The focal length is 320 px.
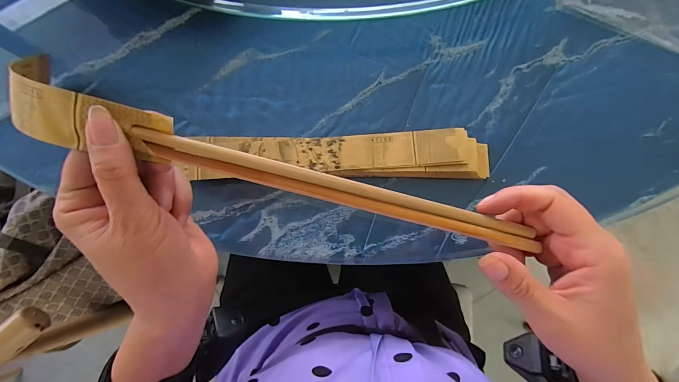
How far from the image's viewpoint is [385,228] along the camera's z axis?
0.293 meters

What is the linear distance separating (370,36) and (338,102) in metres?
0.075

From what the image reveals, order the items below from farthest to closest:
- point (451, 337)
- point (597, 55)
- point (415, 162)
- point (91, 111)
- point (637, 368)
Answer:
point (451, 337) > point (597, 55) > point (415, 162) > point (637, 368) > point (91, 111)

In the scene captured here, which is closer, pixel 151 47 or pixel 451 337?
pixel 151 47

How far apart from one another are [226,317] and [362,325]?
0.242 meters

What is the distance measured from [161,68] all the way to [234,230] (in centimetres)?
17.8

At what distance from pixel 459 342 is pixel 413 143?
0.314 m

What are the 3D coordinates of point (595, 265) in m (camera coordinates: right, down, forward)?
(0.138, 0.040, 0.174)

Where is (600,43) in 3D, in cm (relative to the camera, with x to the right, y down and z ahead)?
(25.5, -14.4, 31.4)

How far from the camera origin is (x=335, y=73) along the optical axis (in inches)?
12.38

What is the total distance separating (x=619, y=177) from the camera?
11.70 inches

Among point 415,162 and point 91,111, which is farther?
point 415,162

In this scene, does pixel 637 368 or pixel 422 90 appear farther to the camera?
pixel 422 90

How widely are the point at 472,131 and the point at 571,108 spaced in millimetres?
97

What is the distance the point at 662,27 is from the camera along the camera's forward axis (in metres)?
0.313

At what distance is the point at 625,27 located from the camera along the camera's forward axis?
31.5 cm

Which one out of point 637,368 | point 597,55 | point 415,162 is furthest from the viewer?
point 597,55

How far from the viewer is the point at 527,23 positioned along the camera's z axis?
319 millimetres

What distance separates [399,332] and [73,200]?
326 mm

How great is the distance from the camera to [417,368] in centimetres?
26.3

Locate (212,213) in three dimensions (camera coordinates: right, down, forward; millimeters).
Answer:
(-116, 21, 294)

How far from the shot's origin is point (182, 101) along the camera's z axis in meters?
0.313

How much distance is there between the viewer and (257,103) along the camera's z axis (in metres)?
0.309
